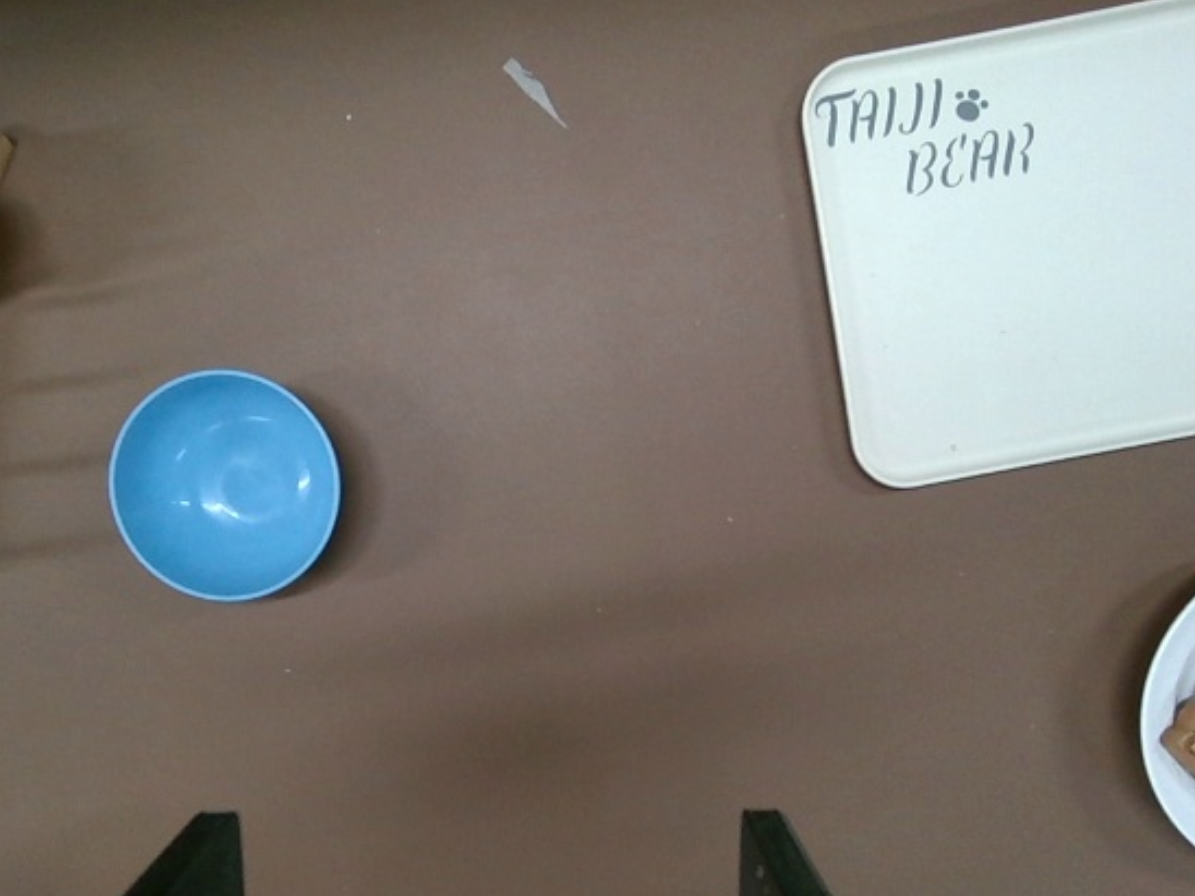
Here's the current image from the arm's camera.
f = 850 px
Determine the physical width of the blue bowl at (223, 465). Answer in centimetres. Round it. Answer in JSON. Answer: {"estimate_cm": 13}
how far the tray at (1028, 184) from the blue bowl at (223, 465)
Answer in centimetres. Round it. Answer in JSON. Answer: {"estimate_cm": 53}
